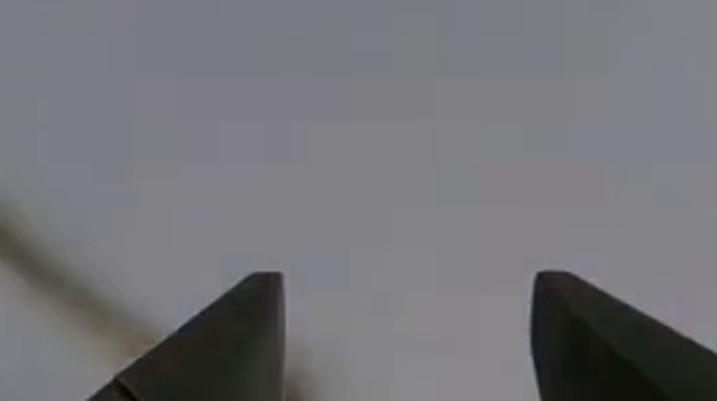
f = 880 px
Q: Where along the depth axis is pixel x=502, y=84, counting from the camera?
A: 0.181 meters
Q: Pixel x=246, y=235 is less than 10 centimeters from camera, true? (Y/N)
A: N
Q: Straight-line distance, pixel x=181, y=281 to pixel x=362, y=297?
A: 0.040 meters
